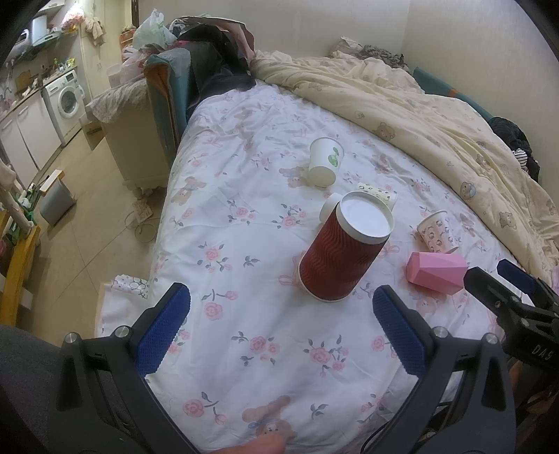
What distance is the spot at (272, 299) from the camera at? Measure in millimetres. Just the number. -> 246
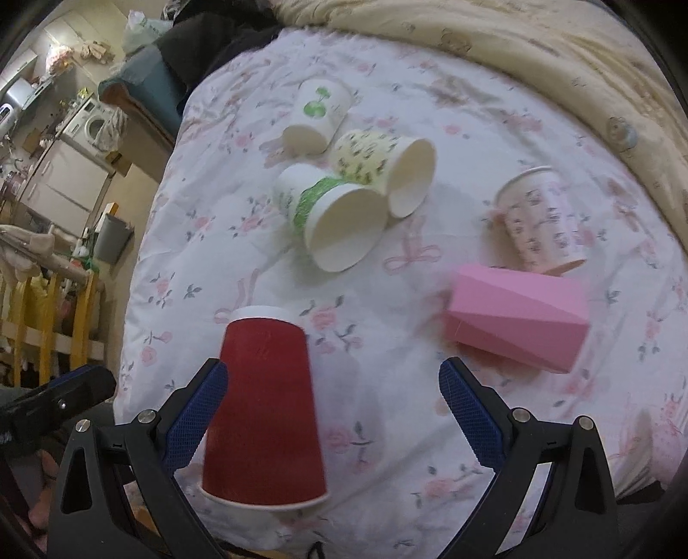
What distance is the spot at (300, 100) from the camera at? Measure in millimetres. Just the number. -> 235
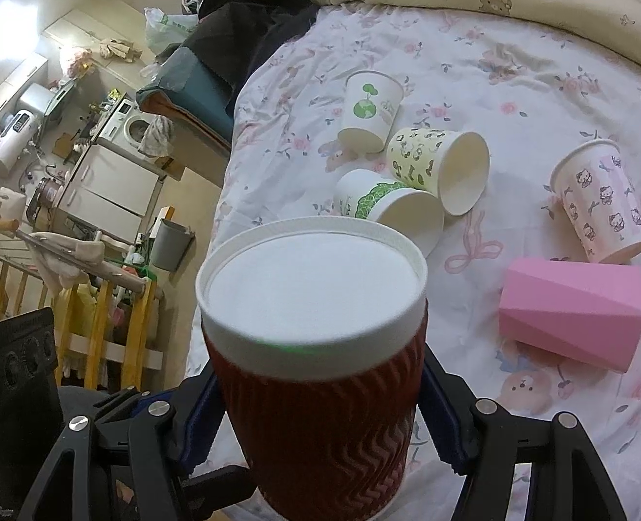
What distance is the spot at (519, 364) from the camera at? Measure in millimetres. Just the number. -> 160
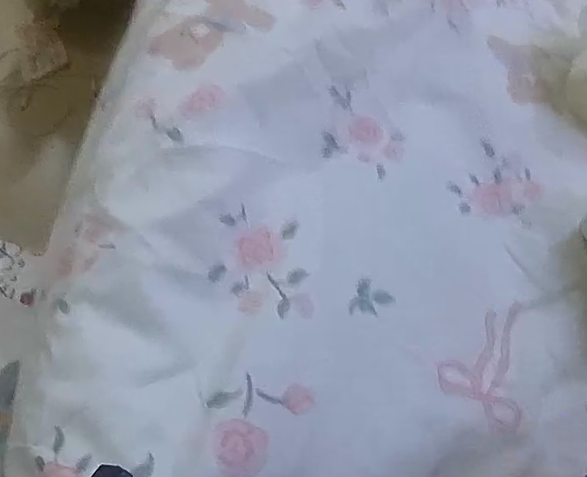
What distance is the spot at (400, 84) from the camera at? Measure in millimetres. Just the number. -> 281
